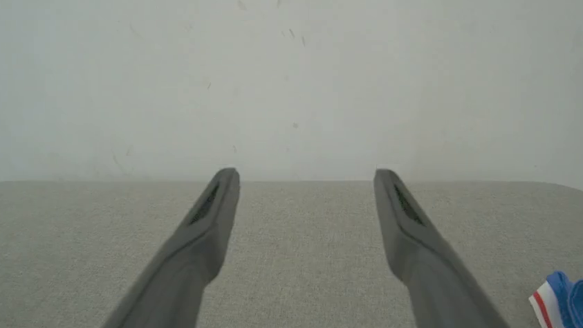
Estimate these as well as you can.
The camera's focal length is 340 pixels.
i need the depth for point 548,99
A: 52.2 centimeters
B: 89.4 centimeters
A
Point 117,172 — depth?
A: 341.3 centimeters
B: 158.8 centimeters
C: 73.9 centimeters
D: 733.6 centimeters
C
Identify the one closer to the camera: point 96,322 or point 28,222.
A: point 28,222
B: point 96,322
B
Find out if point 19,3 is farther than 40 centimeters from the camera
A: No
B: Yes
B
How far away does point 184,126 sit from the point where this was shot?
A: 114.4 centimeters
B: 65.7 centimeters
B
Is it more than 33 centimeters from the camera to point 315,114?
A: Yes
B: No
A
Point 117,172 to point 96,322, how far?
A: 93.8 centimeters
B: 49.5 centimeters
B
